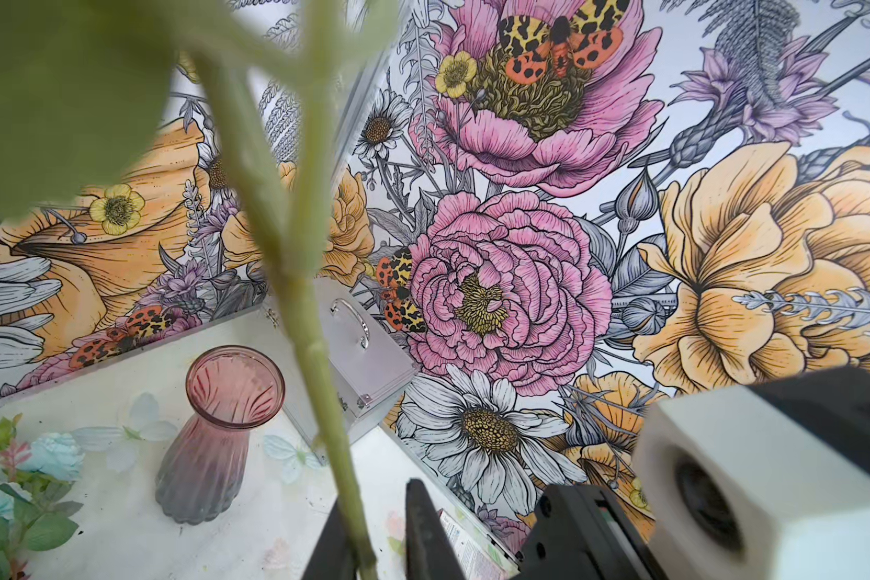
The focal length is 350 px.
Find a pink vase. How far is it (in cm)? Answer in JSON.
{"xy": [235, 386], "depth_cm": 38.0}
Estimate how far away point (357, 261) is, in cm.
72.5
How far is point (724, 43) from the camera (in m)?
0.396
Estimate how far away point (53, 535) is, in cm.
34.8
